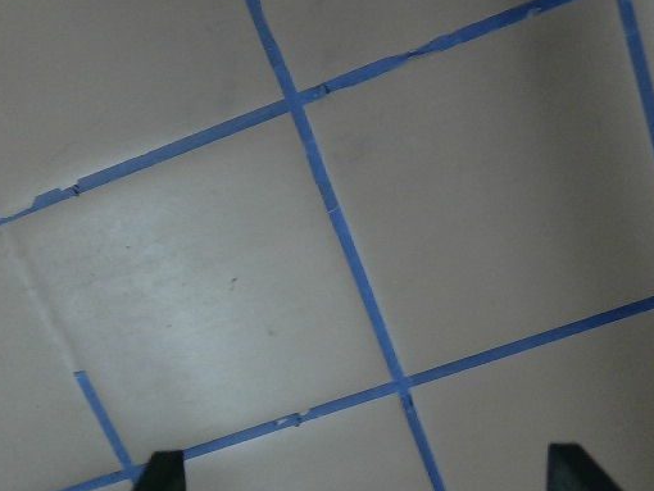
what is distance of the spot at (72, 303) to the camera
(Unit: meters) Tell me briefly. Roughly 0.474 m from the viewpoint.
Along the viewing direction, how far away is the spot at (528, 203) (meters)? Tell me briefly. Close to 0.445 m.
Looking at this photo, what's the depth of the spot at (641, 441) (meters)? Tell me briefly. 0.495 m, roughly.
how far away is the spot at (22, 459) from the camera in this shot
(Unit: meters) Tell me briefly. It's 0.513 m away.
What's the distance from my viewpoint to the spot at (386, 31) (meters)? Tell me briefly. Roughly 0.415 m.
